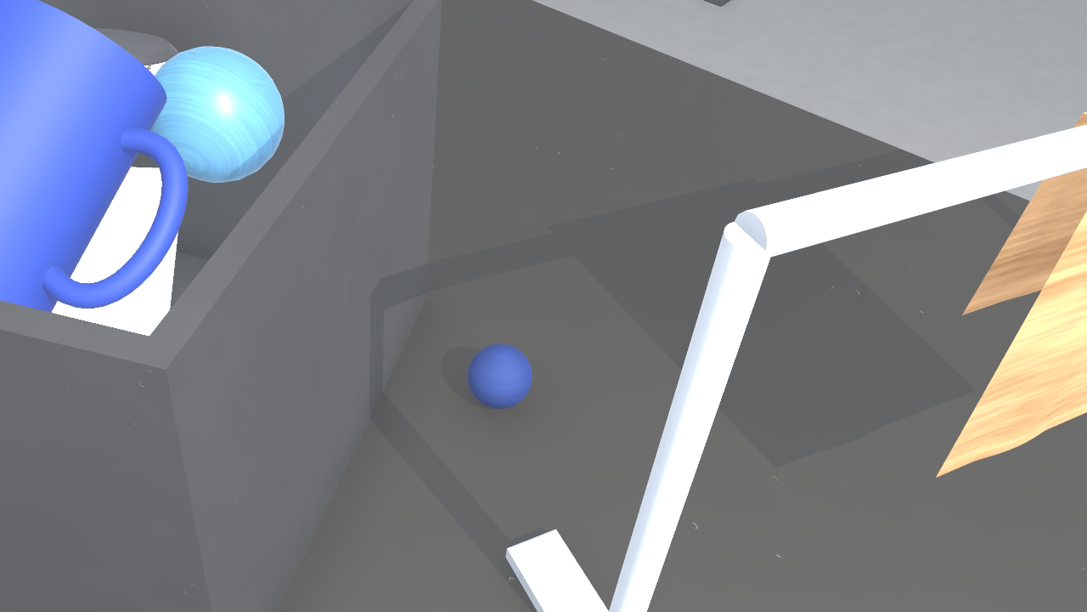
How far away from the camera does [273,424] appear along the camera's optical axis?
16.07 inches

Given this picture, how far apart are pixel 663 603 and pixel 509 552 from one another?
3.37 inches

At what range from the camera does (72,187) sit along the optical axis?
1.229ft

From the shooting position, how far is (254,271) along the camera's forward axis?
349 millimetres

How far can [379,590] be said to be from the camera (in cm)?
49.5

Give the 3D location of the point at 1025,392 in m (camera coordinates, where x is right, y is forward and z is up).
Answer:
(0.234, 0.470, -0.042)

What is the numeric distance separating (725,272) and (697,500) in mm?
293

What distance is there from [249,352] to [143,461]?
0.06m

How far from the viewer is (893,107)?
2643 mm

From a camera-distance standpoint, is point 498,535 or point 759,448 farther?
point 759,448

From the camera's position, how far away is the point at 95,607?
40.3 cm

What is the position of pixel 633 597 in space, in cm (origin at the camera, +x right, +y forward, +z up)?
(3.9, 41.5, -12.5)

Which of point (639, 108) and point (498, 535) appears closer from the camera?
point (498, 535)

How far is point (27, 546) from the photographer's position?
1.254 feet

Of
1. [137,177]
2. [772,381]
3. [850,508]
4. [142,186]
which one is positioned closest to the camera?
[142,186]

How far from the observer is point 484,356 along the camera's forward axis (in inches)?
22.83

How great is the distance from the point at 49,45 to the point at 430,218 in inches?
15.21

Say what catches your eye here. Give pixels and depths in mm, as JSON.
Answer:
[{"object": "mug", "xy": [74, 155], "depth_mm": 373}]
